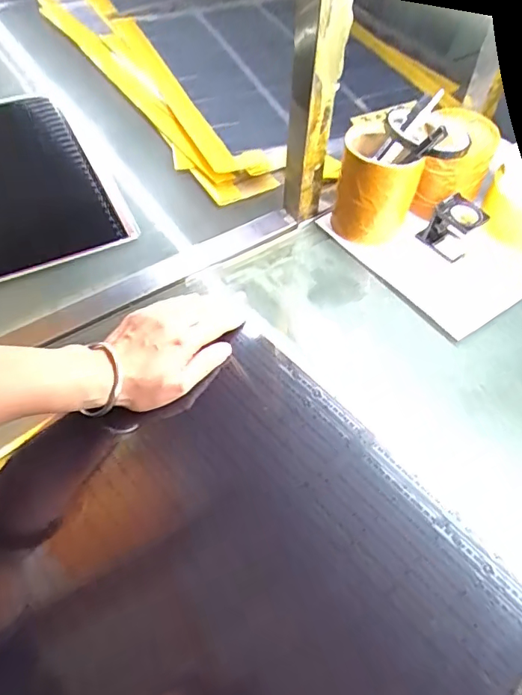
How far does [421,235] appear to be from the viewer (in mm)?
550

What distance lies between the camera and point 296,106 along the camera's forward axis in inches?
18.79

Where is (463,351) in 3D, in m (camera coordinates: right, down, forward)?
(0.189, 0.004, 0.468)

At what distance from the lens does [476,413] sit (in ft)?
1.451

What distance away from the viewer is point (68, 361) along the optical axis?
0.389 metres

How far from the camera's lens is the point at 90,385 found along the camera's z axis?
38.4cm

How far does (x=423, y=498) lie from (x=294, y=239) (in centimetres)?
30.6

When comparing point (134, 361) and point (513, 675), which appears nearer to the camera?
point (513, 675)

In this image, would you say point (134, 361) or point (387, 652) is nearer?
point (387, 652)

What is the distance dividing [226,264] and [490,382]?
28.4cm

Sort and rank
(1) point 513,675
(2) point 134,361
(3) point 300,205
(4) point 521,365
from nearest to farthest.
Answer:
(1) point 513,675 → (2) point 134,361 → (4) point 521,365 → (3) point 300,205

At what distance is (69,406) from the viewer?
384mm

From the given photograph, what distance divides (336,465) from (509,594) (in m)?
0.146

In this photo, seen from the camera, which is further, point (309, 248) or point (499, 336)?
point (309, 248)

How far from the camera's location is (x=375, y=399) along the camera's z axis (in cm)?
44.9

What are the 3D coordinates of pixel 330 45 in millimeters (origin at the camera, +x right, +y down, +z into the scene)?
(57, -250, 416)

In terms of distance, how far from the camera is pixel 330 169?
0.648 meters

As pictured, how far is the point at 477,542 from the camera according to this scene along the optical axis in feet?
1.209

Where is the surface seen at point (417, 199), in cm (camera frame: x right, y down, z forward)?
(17.4, -16.4, 55.6)

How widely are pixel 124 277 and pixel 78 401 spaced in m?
0.174

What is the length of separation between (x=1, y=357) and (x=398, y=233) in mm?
410

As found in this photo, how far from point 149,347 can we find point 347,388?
7.08 inches

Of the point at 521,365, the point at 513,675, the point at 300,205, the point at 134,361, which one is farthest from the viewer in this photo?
the point at 300,205
